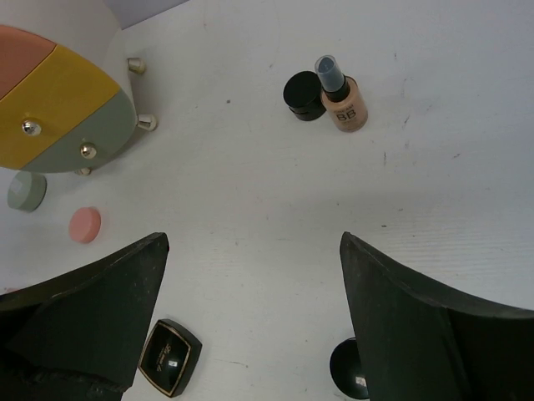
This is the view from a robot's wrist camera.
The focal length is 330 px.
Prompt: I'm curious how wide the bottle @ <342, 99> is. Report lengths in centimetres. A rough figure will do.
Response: 4 centimetres

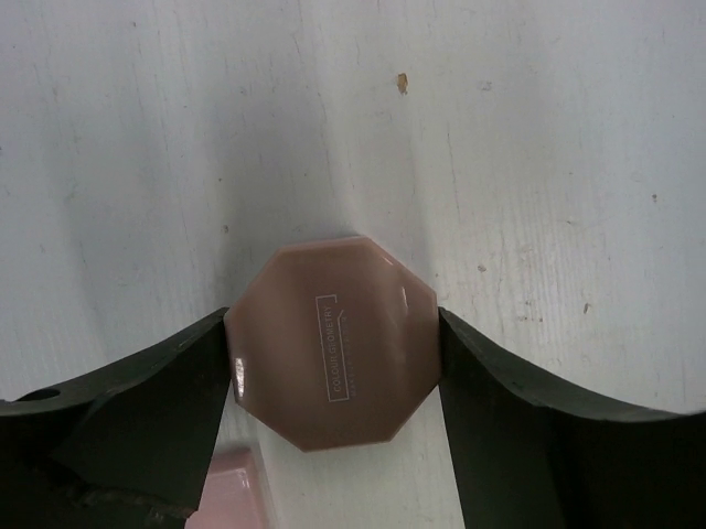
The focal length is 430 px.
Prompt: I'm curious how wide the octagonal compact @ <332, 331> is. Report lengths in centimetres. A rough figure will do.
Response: 6 centimetres

